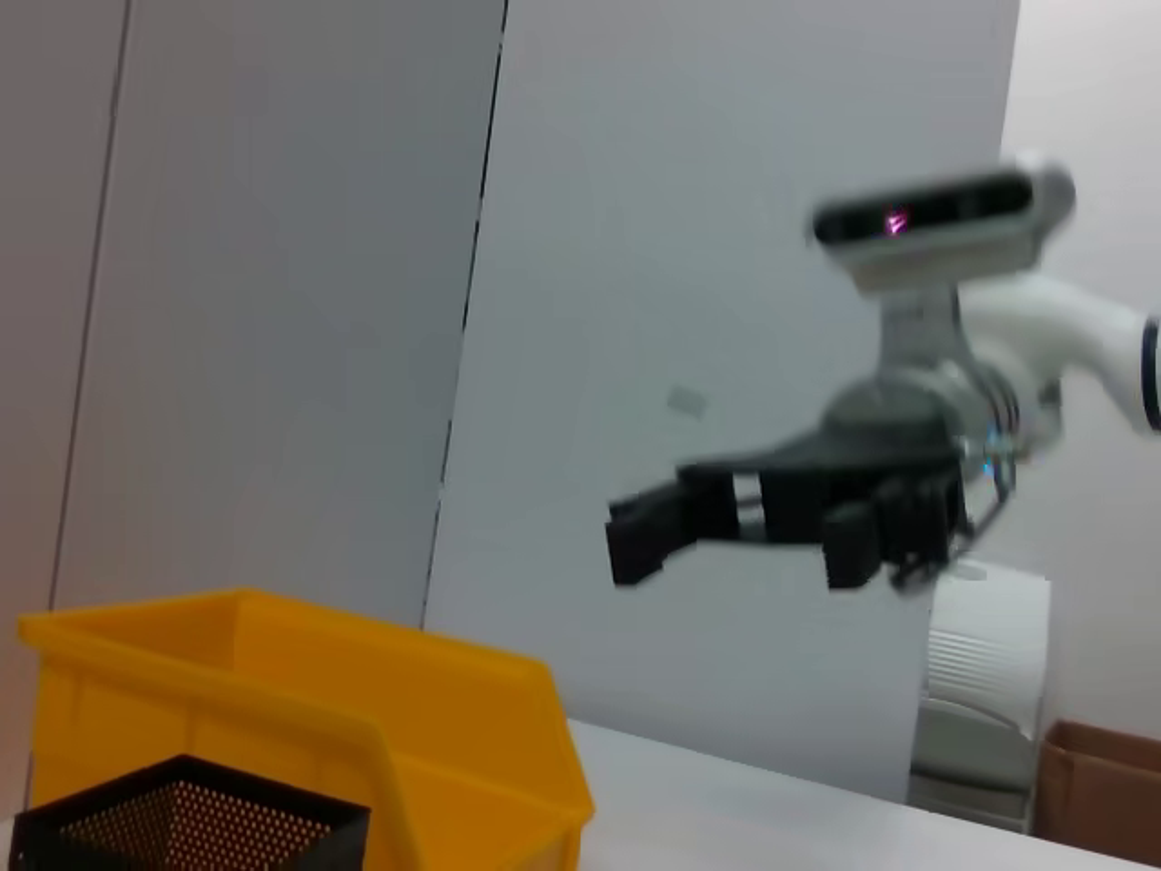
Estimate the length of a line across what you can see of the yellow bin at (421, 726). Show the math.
True span: about 23.6 cm
Edge pixels: (41, 678), (584, 782)
Apparent span = sqrt((584 - 41)^2 + (782 - 678)^2) = 553 px
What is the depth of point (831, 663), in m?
0.83
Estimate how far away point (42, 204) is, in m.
0.51
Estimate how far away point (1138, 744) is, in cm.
238.2
